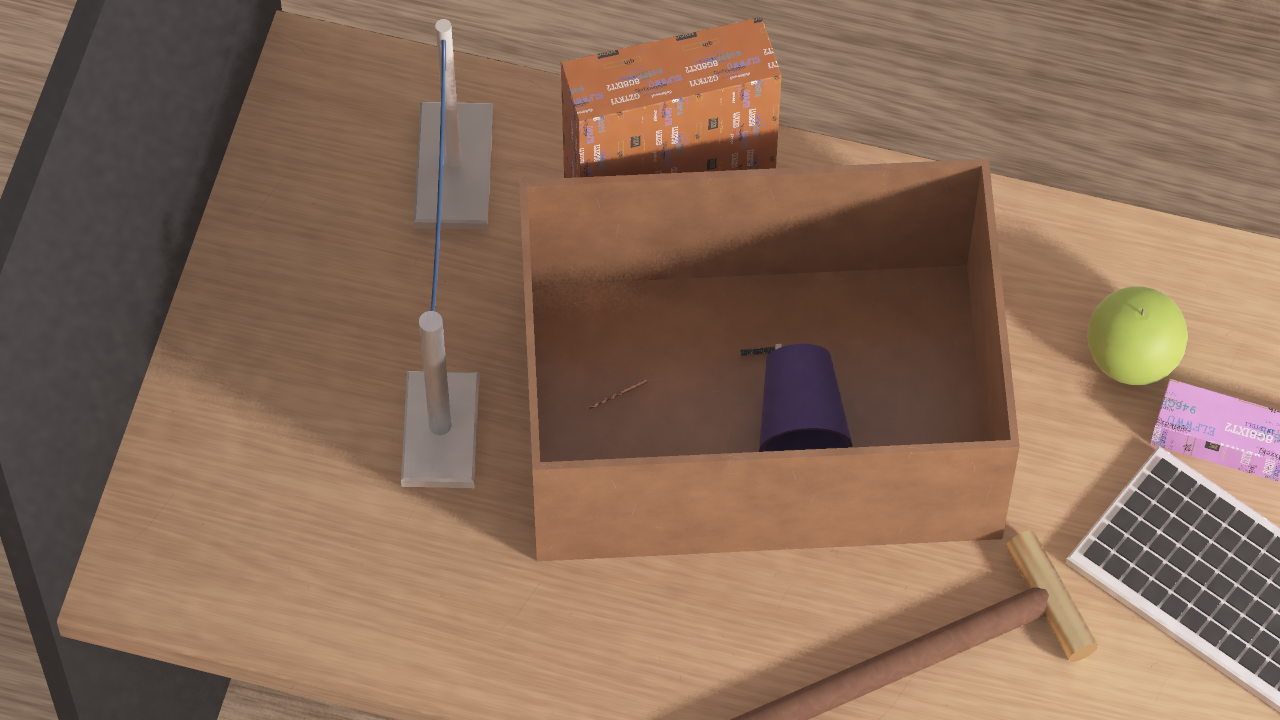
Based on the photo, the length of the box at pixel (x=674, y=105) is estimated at 0.18 meters.
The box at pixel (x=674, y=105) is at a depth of 3.33 meters.
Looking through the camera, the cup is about 3.37 meters away.
